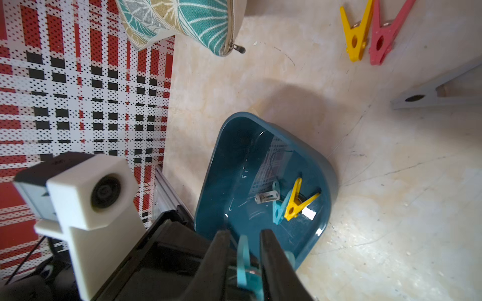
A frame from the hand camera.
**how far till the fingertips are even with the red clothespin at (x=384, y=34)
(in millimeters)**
Approximately 116mm.

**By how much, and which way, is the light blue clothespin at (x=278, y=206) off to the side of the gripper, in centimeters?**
4.4cm right.

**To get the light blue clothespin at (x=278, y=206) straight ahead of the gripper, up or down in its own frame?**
Down.

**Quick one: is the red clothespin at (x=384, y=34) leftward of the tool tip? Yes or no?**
No.

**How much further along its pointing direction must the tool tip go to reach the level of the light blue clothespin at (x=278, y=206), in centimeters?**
Approximately 11.3cm.

